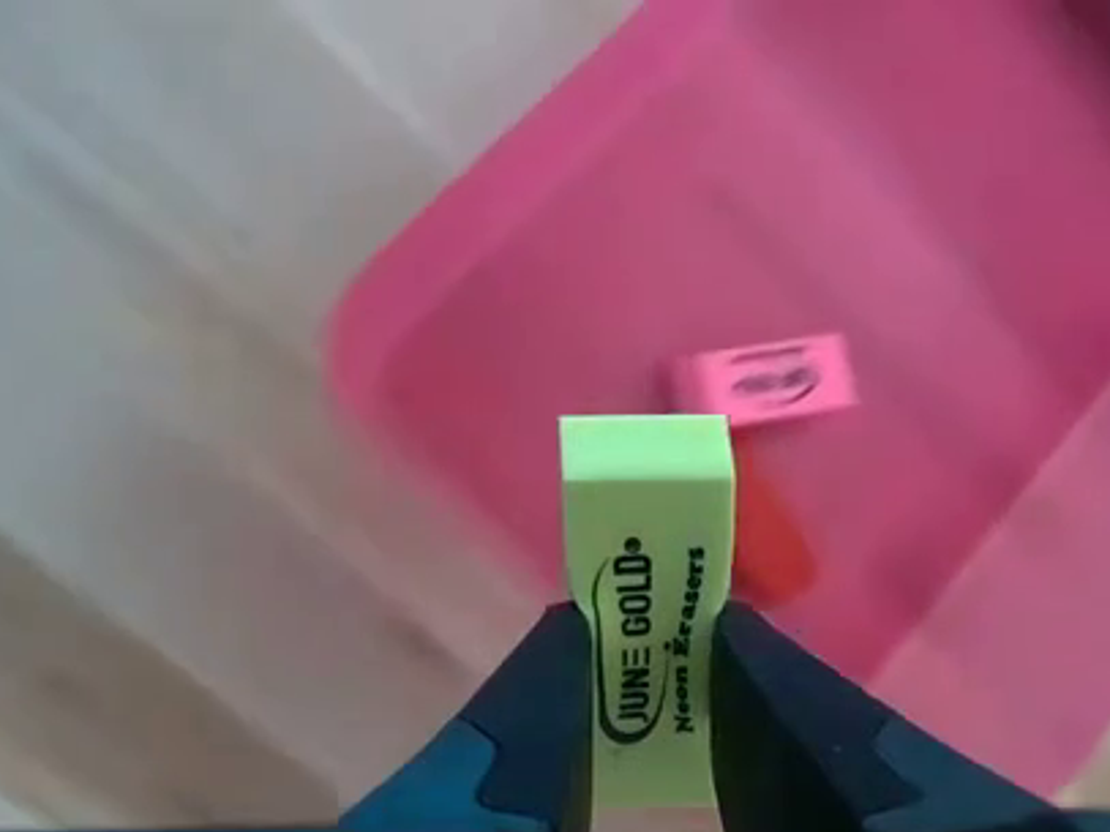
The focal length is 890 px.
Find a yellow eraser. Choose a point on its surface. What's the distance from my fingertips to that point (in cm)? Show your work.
Where the fingertips would meet: pixel (660, 644), depth ≈ 10.9 cm
Yellow eraser: pixel (645, 462), depth ≈ 9.9 cm
Ahead = object depth - fingertip depth = 9.9 - 10.9 = -1.0 cm
Right of the fingertips ≈ -0.3 cm
Down from the fingertips ≈ -2.2 cm
Total distance = sqrt(ahead^2 + right^2 + down^2) = sqrt((-1.0)^2 + (-0.3)^2 + (-2.2)^2) = 2.4 cm
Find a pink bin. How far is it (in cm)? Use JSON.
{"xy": [887, 173], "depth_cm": 26.0}
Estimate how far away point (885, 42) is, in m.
0.26
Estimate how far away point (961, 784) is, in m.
0.07
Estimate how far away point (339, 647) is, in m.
0.22
